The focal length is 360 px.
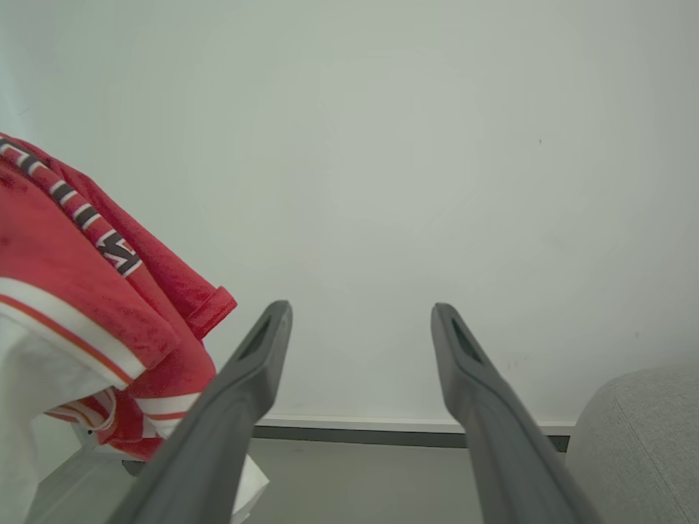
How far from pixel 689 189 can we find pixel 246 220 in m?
0.730

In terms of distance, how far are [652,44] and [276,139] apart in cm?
57.1

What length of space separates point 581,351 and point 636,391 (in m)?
0.271

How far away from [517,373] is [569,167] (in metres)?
0.371

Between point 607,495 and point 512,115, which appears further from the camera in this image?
point 512,115

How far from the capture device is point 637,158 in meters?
0.496

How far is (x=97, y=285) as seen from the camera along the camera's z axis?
0.179m

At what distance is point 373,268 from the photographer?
2.164 feet

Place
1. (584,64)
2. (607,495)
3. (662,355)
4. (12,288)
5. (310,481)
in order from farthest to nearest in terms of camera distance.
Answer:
(310,481) > (662,355) > (584,64) > (607,495) > (12,288)

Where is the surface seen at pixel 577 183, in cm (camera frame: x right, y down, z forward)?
(34.6, -12.1, 52.7)

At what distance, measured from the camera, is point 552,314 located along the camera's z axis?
1.933 feet

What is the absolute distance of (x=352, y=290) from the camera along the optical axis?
68.3cm

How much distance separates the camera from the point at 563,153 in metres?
0.523

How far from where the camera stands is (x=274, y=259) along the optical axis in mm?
711

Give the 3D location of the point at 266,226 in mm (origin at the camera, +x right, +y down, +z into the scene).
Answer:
(-160, -67, 698)

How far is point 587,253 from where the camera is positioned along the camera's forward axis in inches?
21.57

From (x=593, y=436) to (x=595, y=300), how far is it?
0.937 ft

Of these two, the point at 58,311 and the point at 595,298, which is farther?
the point at 595,298

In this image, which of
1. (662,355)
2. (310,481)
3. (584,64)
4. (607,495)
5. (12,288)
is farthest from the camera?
(310,481)

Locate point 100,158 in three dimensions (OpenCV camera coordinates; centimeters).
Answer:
(-51.7, -21.4, 76.0)

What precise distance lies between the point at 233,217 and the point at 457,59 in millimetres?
477

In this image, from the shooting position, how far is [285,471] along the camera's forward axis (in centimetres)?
74.6

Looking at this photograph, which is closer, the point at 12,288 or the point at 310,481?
the point at 12,288
